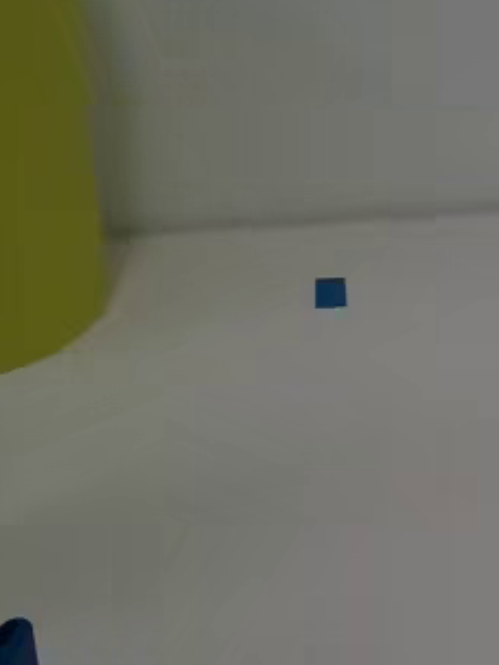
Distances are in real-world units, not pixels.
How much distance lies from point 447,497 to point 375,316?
6.37 inches

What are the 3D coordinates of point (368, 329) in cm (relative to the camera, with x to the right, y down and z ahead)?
(6.8, -0.1, 48.6)

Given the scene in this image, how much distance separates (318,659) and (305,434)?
0.430ft

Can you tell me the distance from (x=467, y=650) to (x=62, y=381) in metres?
0.260

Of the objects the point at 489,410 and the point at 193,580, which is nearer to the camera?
the point at 193,580

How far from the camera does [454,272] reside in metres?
0.538

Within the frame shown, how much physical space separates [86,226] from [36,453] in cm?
14.2

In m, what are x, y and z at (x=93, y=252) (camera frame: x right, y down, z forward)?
(-0.088, -0.045, 0.509)

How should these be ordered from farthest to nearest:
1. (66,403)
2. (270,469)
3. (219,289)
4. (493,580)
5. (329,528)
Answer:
(219,289) → (66,403) → (270,469) → (329,528) → (493,580)

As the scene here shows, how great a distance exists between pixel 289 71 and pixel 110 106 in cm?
11.8

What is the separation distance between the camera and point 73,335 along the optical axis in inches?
19.67

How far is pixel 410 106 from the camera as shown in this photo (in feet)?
1.885

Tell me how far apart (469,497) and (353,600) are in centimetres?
7.6

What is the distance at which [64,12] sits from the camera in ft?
1.425

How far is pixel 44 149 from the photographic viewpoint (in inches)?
17.38

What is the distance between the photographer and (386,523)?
1.142 feet

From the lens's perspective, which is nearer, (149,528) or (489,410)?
(149,528)

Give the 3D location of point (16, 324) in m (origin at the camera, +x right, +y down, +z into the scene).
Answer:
(-0.121, -0.003, 0.468)

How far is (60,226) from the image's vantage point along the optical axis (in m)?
0.468

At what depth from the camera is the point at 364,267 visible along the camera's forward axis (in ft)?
1.817

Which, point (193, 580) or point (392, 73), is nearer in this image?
point (193, 580)

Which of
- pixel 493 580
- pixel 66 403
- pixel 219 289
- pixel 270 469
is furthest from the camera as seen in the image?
pixel 219 289

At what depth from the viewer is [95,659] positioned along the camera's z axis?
30.3 cm
